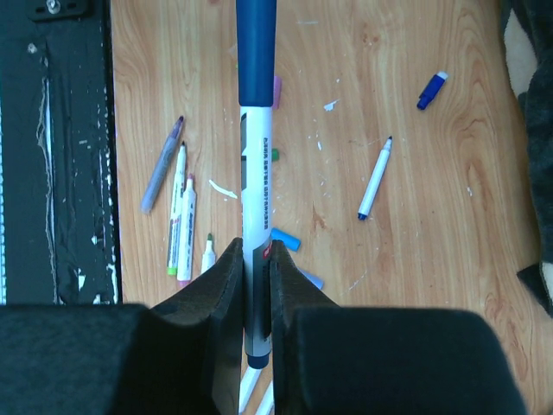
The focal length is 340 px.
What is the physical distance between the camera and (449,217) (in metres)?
0.324

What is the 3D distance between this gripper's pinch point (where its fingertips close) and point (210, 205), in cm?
20.0

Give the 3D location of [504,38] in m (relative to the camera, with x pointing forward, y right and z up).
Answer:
(0.308, 0.213, 0.155)

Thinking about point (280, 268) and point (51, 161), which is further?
point (51, 161)

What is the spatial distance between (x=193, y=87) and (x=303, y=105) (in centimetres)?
11.7

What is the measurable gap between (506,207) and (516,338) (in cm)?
12.3

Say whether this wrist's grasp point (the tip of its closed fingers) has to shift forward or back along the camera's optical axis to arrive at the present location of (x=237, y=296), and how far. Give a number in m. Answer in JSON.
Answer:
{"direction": "back", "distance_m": 0.047}

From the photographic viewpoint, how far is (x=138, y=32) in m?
0.361

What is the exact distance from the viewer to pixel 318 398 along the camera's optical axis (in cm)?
2.9

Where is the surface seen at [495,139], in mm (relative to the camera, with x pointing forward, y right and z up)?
(327, 218, 65)

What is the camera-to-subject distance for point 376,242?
0.327m

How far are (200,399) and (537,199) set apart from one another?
1.029 ft

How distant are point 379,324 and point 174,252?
0.317 meters

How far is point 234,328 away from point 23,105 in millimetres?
395

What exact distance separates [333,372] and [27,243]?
41.1 centimetres

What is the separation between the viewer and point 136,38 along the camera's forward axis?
14.20 inches

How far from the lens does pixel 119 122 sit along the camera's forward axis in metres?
0.354

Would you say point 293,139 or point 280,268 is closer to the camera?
point 280,268

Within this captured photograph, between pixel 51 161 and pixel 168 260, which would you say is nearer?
pixel 168 260

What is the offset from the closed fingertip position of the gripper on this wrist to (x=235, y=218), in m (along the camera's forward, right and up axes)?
(0.188, -0.032, 0.007)

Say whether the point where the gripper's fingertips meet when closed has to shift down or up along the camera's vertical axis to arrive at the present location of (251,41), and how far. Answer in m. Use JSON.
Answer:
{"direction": "up", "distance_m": 0.067}

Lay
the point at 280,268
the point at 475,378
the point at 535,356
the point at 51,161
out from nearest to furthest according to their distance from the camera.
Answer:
the point at 475,378 < the point at 280,268 < the point at 535,356 < the point at 51,161

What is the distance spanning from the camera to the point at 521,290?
314 mm

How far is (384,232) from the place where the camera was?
1.073 feet

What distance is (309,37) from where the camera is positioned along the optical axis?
0.348 m

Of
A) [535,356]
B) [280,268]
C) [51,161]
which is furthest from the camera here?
[51,161]

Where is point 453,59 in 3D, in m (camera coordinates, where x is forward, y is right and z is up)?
(0.337, 0.181, 0.148)
